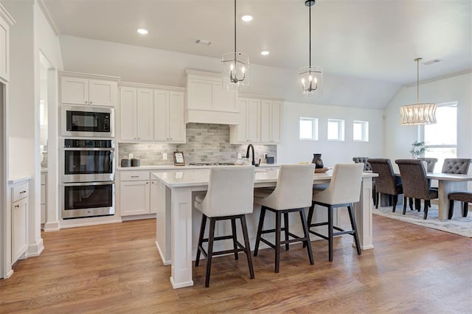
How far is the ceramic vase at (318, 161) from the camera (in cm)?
343.6
